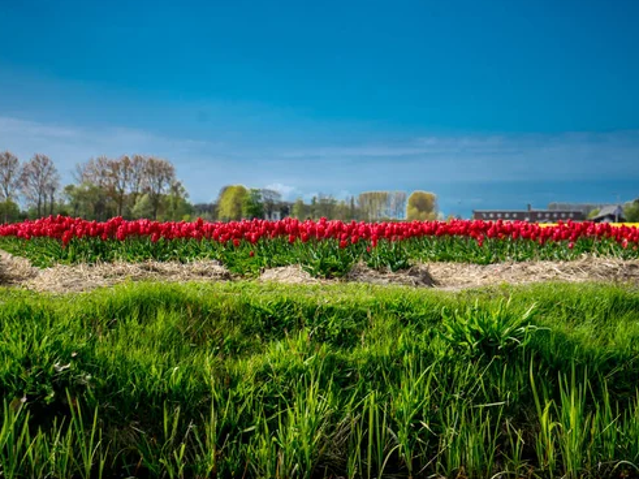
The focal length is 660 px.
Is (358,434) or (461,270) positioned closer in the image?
(358,434)

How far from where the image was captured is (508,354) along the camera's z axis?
586 centimetres

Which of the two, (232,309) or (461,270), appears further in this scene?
(461,270)

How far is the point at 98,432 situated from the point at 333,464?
181 centimetres

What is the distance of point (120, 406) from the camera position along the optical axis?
5.23 meters

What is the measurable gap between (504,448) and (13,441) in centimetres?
369

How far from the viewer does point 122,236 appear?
14.2m

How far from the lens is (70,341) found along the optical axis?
18.8ft

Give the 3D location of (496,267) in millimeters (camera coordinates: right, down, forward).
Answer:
(3841, 607, 14313)

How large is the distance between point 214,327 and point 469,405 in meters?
2.80

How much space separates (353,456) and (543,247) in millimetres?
12496

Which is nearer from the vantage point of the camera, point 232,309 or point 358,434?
point 358,434

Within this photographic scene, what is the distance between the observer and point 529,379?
5774mm

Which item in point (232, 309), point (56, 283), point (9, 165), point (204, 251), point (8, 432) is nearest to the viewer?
point (8, 432)

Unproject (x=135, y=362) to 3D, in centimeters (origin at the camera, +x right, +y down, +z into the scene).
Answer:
(-157, 105, 561)

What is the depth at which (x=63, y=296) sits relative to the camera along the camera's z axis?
27.7 ft

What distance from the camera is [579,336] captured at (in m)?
6.80

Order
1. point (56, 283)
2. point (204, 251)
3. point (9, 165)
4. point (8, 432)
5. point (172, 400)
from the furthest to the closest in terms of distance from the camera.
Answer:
point (9, 165) → point (204, 251) → point (56, 283) → point (172, 400) → point (8, 432)

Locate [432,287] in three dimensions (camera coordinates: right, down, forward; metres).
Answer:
(2.09, 0.88, 12.19)

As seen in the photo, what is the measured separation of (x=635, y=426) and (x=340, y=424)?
2.30m

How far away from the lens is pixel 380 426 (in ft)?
17.1

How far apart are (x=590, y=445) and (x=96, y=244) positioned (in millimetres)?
11665

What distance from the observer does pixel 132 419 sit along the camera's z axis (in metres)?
5.18
